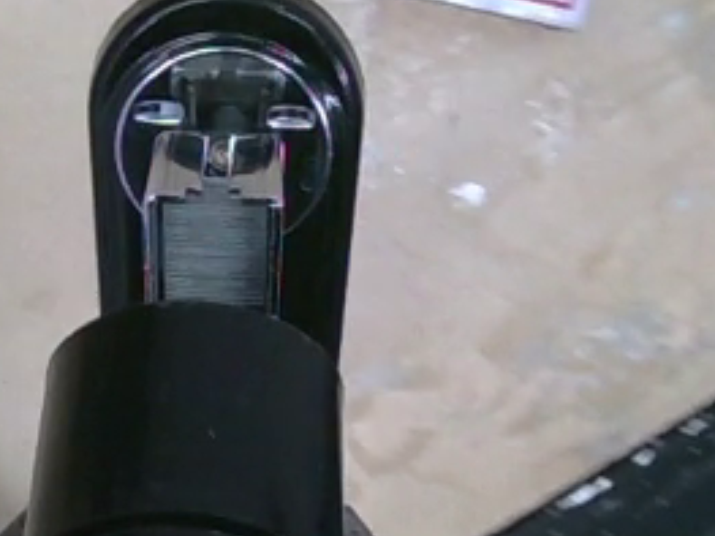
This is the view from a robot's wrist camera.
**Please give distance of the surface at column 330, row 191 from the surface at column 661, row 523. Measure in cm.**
~28.8 cm.

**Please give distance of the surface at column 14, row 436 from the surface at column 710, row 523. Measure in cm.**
~23.7 cm.

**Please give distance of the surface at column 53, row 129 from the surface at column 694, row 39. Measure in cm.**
~18.8 cm.

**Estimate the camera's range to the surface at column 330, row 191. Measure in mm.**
~149 mm.

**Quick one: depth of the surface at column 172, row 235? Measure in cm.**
~14.0 cm.

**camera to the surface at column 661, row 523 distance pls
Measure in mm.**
~399 mm.

